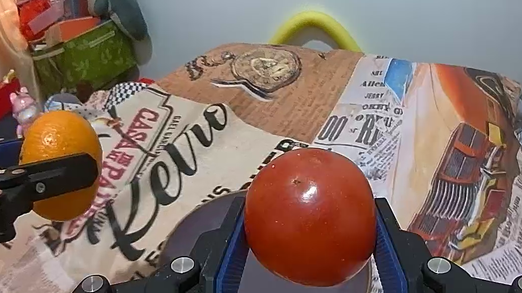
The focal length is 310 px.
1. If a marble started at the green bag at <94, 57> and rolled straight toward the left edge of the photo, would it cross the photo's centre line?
no
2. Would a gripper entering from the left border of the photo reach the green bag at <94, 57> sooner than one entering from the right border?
yes
